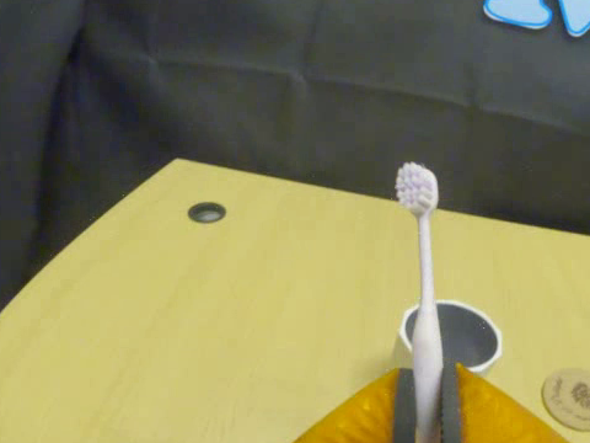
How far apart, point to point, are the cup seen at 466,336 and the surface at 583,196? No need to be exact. around 58 cm
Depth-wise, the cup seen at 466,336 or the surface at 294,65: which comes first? the cup seen at 466,336
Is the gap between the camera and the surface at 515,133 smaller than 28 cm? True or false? false
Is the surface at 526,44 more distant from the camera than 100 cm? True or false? false
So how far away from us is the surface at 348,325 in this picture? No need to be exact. around 39 cm
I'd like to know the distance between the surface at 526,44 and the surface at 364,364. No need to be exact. around 62 cm
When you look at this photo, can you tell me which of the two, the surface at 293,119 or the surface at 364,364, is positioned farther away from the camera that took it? the surface at 293,119
